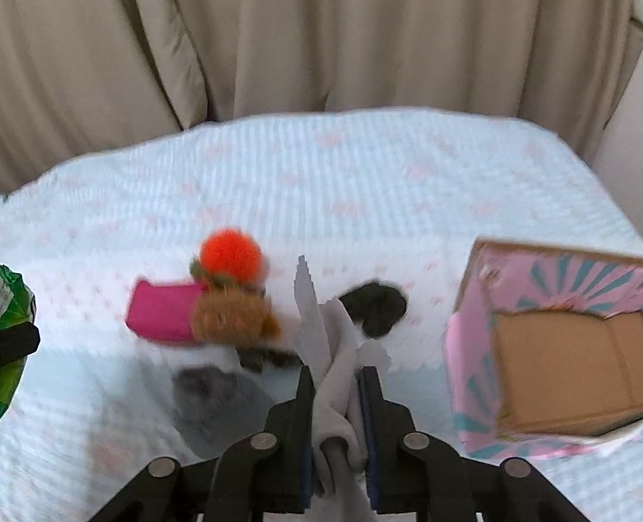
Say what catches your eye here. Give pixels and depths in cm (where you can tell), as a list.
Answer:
- white lace band (65, 270)
- orange pompom (229, 254): 32.8 cm
- black scrunchie (372, 304): 31.8 cm
- brown plush (229, 320): 24.9 cm
- grey cloth (335, 372): 10.3 cm
- magenta pouch (162, 310): 30.1 cm

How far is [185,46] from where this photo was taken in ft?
1.826

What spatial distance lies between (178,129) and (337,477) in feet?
2.583

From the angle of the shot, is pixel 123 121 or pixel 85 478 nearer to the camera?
pixel 85 478

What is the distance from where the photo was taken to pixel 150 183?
52.0cm

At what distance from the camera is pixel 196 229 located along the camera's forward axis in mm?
428

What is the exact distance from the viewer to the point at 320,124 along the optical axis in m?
0.544

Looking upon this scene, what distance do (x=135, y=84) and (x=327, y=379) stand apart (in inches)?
31.00

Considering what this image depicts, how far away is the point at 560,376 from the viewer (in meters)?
0.249

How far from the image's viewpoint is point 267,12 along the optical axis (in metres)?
0.517

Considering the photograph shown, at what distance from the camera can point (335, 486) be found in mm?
77

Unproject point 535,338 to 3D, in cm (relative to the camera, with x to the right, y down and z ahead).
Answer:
(21.9, 7.5, 27.8)

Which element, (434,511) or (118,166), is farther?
(118,166)

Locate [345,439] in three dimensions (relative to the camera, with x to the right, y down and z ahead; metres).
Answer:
(0.006, 0.049, 0.082)

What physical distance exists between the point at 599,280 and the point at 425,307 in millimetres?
192

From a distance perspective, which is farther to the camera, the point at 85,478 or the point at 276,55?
the point at 276,55

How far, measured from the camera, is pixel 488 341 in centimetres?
20.4

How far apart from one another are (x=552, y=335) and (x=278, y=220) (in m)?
0.355
